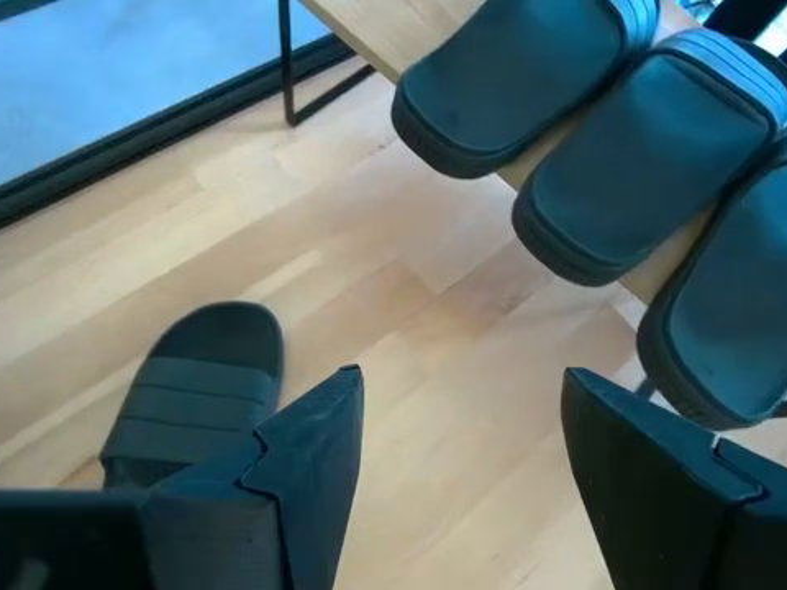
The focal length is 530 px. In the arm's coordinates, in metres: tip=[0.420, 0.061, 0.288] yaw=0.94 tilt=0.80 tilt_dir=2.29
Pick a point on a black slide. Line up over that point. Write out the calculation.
Black slide: pixel (679, 130)
Spot straight below the gripper: (325, 495)
Gap right in the image: about 0.176 m
Gap up in the image: about 0.188 m
Image right, in the arm's axes = (cos(yaw), sin(yaw)) = (cos(0.94), sin(0.94)) = (0.590, 0.808)
Image up, in the arm's axes = (-sin(yaw), cos(yaw)) = (-0.808, 0.590)
Move = gap right * image right + gap up * image up = 0.176 * (0.590, 0.808) + 0.188 * (-0.808, 0.590) = (-0.048, 0.253) m
New position = tip + move = (0.420, 0.061) + (-0.048, 0.253) = (0.372, 0.314) m
Length of the move = sqrt((-0.048)^2 + 0.253^2) = 0.258 m
Lined up before the move (within 0.02 m)? 0.258 >= 0.02, so no
